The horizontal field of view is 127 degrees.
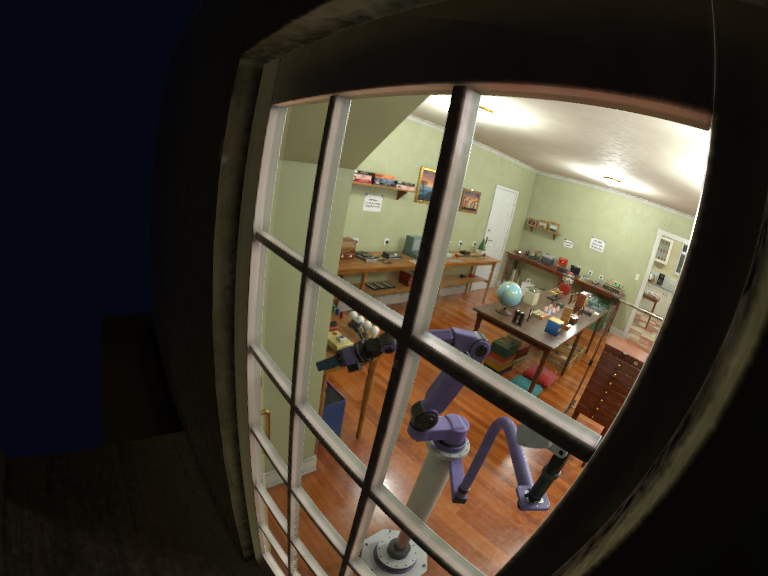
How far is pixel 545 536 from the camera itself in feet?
0.821

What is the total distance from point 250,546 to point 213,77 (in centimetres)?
189.7

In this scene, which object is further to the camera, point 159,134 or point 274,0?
point 159,134

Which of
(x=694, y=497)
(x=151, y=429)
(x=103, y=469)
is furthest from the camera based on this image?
(x=151, y=429)

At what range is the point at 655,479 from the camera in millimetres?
167

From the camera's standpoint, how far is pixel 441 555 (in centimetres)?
37.0

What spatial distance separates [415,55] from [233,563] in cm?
203.9

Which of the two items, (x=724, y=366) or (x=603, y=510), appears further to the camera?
(x=603, y=510)

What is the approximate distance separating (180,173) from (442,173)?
124.2 cm

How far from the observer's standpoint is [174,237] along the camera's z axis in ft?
4.237

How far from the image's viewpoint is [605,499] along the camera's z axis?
0.210 meters

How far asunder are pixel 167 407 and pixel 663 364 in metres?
2.801

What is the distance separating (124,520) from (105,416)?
3.030ft

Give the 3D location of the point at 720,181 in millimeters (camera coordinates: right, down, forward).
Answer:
(220, -70, 142)

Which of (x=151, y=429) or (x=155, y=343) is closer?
(x=151, y=429)

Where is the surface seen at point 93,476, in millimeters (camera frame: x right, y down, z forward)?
(-1762, 1143, 1349)

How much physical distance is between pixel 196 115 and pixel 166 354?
183.6cm

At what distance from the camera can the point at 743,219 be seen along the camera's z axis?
13.3cm

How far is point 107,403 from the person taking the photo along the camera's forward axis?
1.932m

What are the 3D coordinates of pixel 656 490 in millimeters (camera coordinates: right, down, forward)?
(178, 132, 149)

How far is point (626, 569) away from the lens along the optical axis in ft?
0.462

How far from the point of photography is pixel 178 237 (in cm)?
119.5

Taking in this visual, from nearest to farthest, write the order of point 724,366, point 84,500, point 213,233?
point 724,366 → point 213,233 → point 84,500
